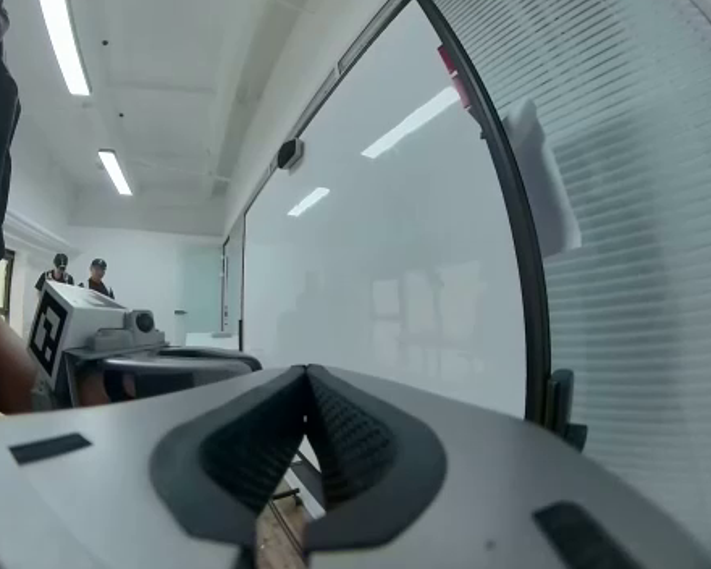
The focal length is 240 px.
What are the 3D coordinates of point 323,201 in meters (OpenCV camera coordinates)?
(-0.068, -0.189, 0.530)

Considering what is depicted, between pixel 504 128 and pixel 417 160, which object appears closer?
pixel 504 128

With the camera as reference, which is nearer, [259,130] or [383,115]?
[383,115]

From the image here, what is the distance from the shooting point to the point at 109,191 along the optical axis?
3.028 meters

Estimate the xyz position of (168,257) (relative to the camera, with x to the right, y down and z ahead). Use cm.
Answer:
(-349.7, -41.2, 374.4)

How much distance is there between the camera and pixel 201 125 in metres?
2.389

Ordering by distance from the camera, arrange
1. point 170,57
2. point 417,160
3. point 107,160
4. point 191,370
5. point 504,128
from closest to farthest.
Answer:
point 191,370 < point 504,128 < point 417,160 < point 170,57 < point 107,160

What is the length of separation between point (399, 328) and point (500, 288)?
0.519 ft

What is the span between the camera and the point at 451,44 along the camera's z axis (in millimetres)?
232

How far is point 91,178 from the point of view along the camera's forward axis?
2.495 m

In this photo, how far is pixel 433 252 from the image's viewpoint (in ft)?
1.037

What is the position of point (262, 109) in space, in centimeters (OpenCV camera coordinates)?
(-97.4, -195.0, 214.3)

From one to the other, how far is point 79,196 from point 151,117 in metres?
2.946

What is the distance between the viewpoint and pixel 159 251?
365.0 centimetres

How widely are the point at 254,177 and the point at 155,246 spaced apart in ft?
9.897

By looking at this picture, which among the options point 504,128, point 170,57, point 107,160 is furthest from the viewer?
point 107,160

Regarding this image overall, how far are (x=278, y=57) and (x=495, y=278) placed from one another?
9.306ft

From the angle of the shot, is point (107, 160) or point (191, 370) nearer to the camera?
point (191, 370)

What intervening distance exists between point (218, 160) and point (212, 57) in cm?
192.5

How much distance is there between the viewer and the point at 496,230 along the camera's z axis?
0.245 m

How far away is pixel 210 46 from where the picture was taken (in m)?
1.369

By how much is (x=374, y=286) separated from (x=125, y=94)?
350.0cm

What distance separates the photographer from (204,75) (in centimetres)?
166.9
